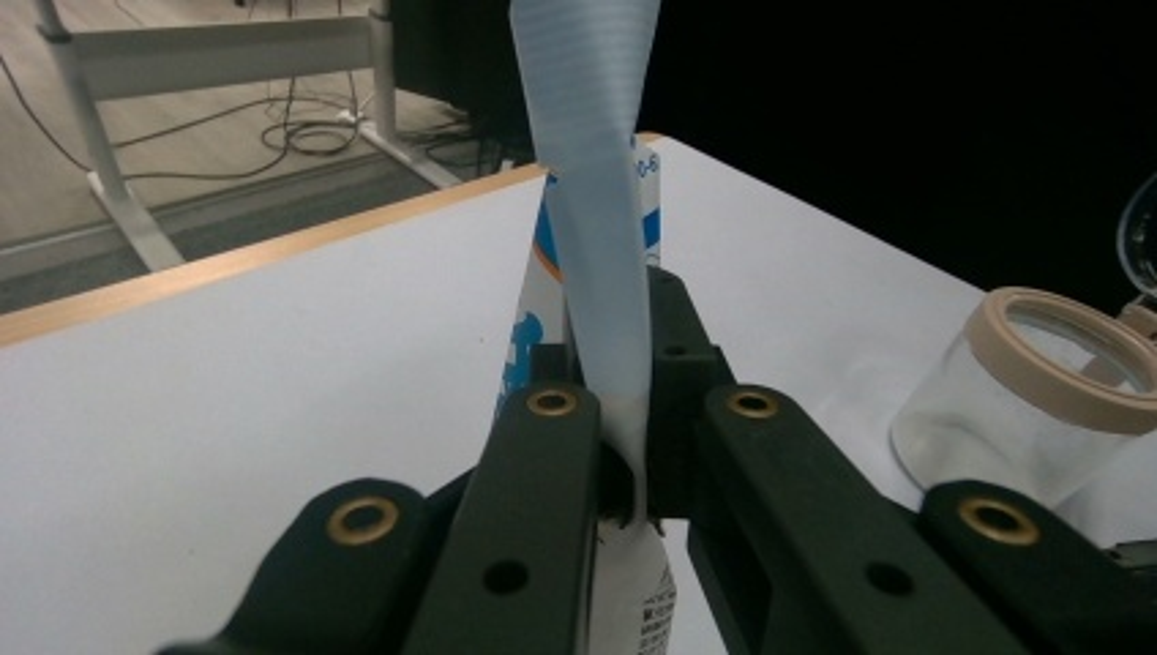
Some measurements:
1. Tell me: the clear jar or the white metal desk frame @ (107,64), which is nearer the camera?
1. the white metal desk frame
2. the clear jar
2.
